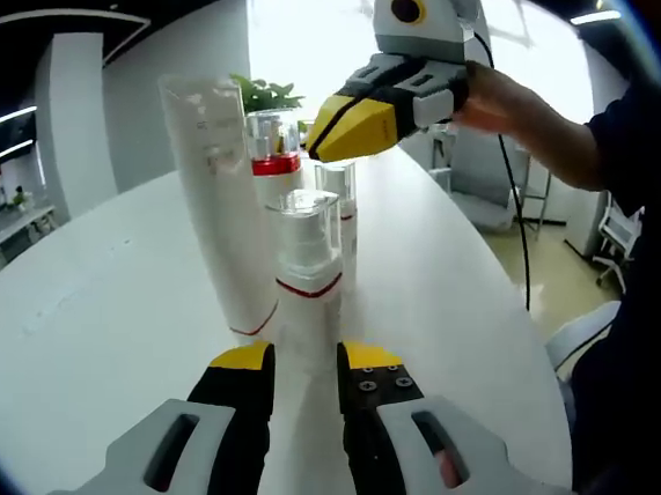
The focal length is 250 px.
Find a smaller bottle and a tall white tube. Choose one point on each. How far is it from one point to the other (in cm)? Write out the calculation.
Smaller bottle: at (305, 214), depth ~ 10.1 cm
Tall white tube: at (204, 116), depth ~ 9.7 cm
Difference in the image plane ~ 6.5 cm
Depth difference = 10.1 - 9.7 = 0.4 cm
Total distance = sqrt(difference in the image plane**2 + depth difference**2) = sqrt(6.5**2 + 0.4**2) = 6.5 cm
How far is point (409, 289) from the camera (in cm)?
21.5
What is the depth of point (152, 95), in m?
2.082
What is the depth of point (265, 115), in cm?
16.9
